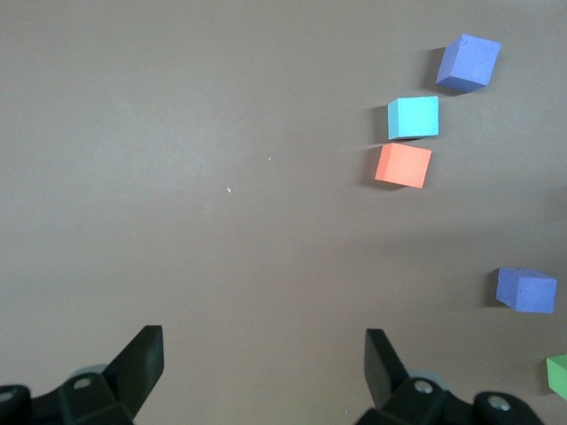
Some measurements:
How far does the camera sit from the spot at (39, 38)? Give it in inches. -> ~22.7 in
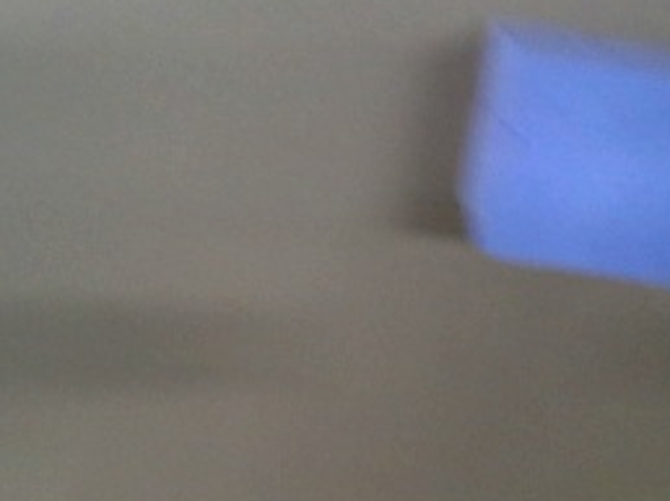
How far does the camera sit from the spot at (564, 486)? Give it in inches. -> ~14.8 in
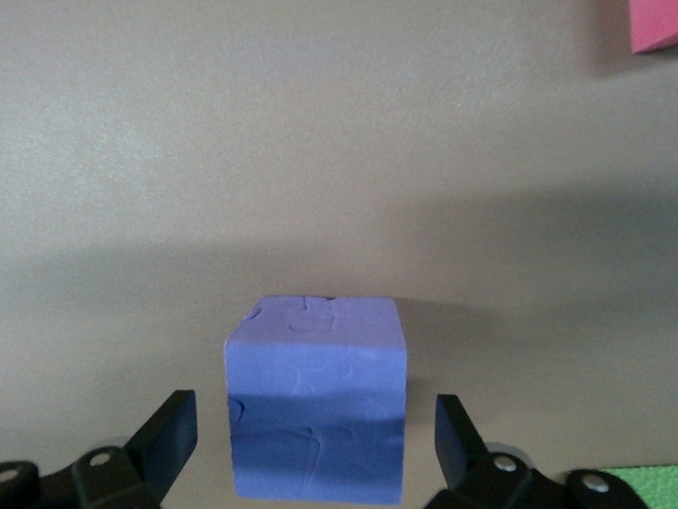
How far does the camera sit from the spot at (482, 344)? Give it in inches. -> ~7.5 in
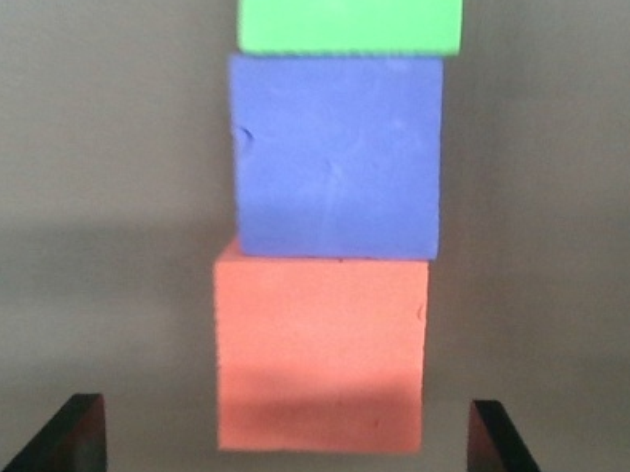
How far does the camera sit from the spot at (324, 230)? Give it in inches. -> ~7.0 in
